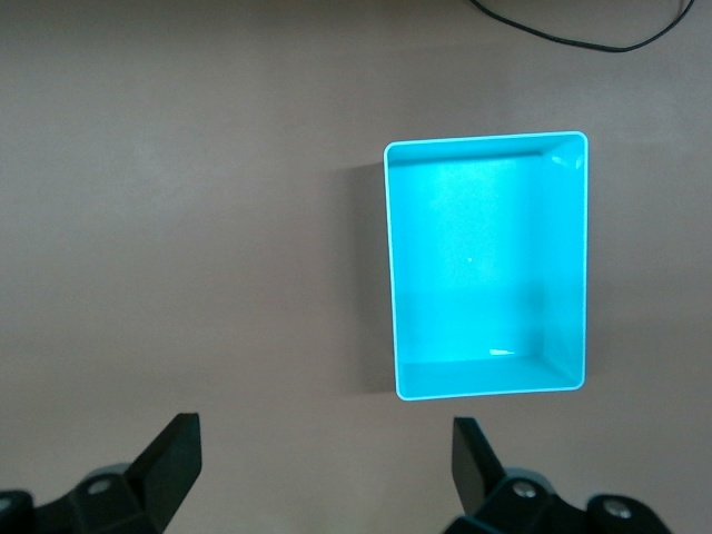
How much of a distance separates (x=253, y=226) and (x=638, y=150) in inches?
21.80

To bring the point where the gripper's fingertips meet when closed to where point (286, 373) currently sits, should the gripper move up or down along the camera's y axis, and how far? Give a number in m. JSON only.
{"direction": "down", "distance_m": 0.097}

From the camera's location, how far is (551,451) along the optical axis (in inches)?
26.07

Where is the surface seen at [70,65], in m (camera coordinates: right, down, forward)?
(-0.396, -0.280, 0.586)

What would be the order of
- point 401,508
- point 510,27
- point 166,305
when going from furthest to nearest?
point 401,508 > point 166,305 > point 510,27

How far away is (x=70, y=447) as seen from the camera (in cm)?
66.5

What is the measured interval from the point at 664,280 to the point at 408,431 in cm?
43.9

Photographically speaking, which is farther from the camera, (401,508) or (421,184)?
(401,508)

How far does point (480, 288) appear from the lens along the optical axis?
2.048 ft

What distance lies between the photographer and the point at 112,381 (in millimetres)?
649

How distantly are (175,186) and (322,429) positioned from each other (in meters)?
0.421

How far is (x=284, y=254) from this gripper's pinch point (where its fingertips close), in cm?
47.5

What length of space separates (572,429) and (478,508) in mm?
653

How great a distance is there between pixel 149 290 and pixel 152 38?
1.152 ft

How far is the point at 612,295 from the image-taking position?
628mm

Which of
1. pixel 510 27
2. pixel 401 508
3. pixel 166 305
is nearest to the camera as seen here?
pixel 510 27

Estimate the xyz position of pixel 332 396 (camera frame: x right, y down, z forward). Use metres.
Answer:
(-0.040, 0.194, 0.652)

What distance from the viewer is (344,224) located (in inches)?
24.23

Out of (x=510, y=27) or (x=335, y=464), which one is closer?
(x=510, y=27)

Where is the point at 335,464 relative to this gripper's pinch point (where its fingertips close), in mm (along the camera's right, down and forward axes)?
(-25, 245, 504)

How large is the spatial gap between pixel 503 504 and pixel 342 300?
53.5 cm

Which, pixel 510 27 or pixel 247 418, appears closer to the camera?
pixel 510 27

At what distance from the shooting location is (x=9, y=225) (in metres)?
0.617

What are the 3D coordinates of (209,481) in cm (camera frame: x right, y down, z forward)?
(-23.4, 33.4, 67.2)

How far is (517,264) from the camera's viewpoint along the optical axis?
619 mm

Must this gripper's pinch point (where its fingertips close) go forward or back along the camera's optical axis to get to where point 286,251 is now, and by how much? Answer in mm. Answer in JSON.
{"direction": "forward", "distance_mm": 457}

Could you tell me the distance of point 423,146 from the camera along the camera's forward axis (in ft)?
1.677
